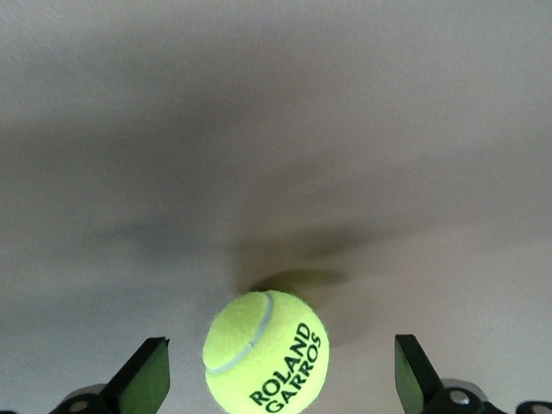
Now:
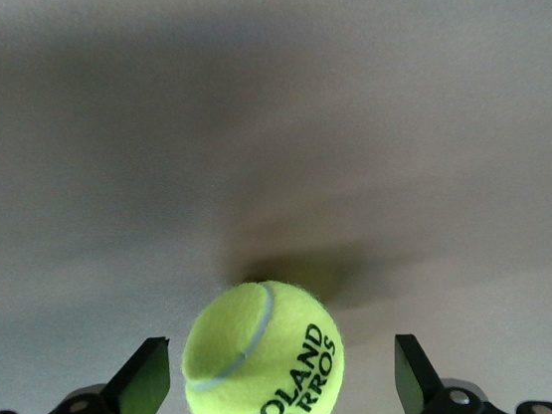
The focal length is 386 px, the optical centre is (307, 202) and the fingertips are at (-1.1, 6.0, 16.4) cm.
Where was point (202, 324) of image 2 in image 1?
[218, 323]
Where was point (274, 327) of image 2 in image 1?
[272, 325]
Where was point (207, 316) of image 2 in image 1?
[222, 317]
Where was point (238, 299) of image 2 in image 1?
[245, 304]
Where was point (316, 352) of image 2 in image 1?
[305, 344]
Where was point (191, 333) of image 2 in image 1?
[210, 330]
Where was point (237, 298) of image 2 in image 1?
[244, 303]
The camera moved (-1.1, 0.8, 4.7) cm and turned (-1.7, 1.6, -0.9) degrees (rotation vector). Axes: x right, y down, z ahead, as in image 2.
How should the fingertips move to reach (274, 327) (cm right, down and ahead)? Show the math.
In image 1: (272, 325)
Lens distortion: small
Corrected for the turn = (272, 325) rotated by (1.7, -1.6, 0.9) degrees = (260, 312)
Shift in y = 312 − 327 = -15 px
Pixels from centre = 312 − 202 = 110 px
Depth = (focal length × move down − pixels from centre × move ahead) / shift = (386 × 0.8 − 110 × 4.7) / (-15) = (308.8 − 517) / (-15) = -208.2 / (-15) = 13.9 cm
Right of the camera = (x − centre x) × depth / focal length = (274 − 307) × 13.9 / 386 = -1.2 cm
Down from the camera = (y − centre y) × depth / focal length = (327 − 202) × 13.9 / 386 = 4.5 cm
Offset = (right, down, depth) − fingertips = (-1.2, 4.5, 13.9) − (-1.1, 6.0, 16.4) = (-0.1, -1.5, -2.5) cm
Is that point where the fingertips would close? maybe
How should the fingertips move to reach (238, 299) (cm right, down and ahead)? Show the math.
In image 1: (245, 304)
Lens distortion: small
Corrected for the turn = (245, 304) rotated by (1.7, -1.6, 0.9) degrees = (233, 291)
Shift in y = 291 − 299 = -8 px, too small to triangulate
Depth ≈ 15.7 cm
Right of the camera = (x − centre x) × depth / focal length = (238 − 307) × 15.7 / 386 = -2.8 cm
Down from the camera = (y − centre y) × depth / focal length = (299 − 202) × 15.7 / 386 = 3.9 cm
Offset = (right, down, depth) − fingertips = (-2.8, 3.9, 15.7) − (-1.1, 6.0, 16.4) = (-1.7, -2.1, -0.7) cm
Is that point where the fingertips would close? no
